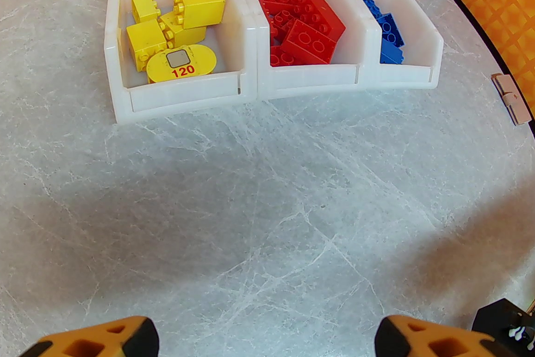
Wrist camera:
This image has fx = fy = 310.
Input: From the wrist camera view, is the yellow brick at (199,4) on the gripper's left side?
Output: yes
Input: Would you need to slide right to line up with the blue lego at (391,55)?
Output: yes
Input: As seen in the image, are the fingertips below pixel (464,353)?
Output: No.
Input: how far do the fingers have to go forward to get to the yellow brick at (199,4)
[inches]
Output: 9.0in more.
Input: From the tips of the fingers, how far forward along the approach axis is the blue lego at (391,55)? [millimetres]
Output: 282mm more.
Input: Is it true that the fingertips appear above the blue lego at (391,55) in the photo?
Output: No.
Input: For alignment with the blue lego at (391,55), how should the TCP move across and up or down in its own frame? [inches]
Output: Go 6.8in right and 2.5in up.
